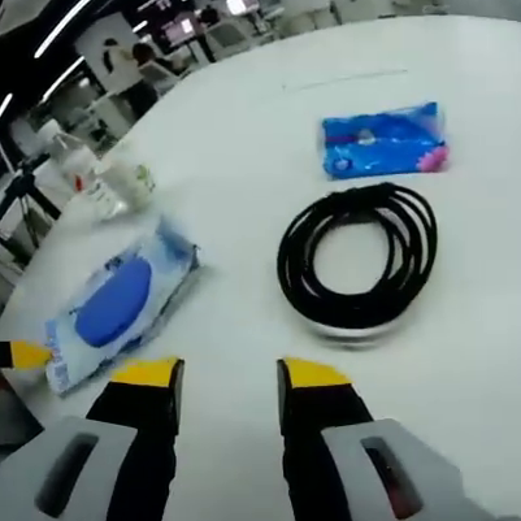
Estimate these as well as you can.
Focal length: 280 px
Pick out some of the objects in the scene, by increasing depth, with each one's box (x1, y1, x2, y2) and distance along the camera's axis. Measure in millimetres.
1. black coiled cable: [277, 183, 438, 335], 154 mm
2. blue wipes package: [322, 101, 448, 179], 211 mm
3. blue wipes package: [45, 218, 199, 395], 242 mm
4. white plastic bottle: [48, 133, 127, 220], 344 mm
5. office chair: [207, 19, 273, 58], 2289 mm
6. office chair: [139, 60, 179, 95], 2559 mm

